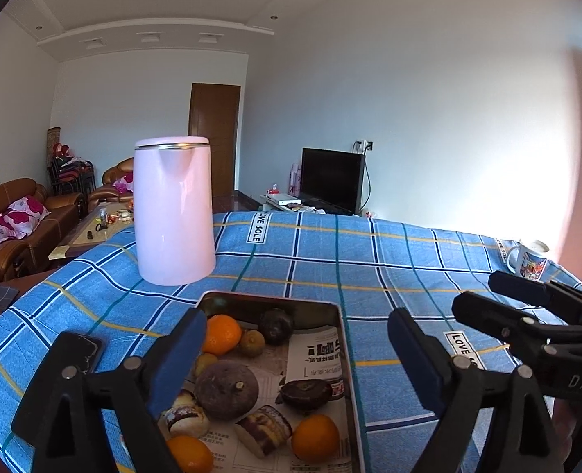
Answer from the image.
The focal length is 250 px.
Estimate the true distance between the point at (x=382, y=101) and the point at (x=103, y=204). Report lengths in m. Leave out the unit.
3.11
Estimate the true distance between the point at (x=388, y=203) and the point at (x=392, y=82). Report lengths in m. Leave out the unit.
0.89
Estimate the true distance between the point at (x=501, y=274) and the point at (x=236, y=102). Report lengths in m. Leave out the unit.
4.67
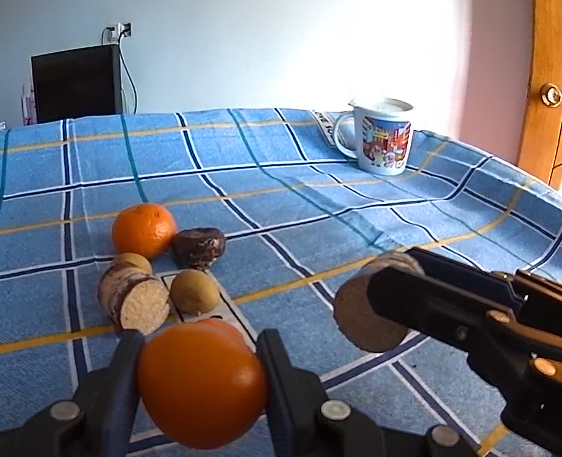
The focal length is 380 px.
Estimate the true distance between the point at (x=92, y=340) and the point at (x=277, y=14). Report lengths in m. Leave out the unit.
1.33
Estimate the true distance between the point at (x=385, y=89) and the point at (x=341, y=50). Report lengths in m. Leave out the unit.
0.20
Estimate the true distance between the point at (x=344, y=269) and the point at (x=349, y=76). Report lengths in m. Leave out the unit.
1.10
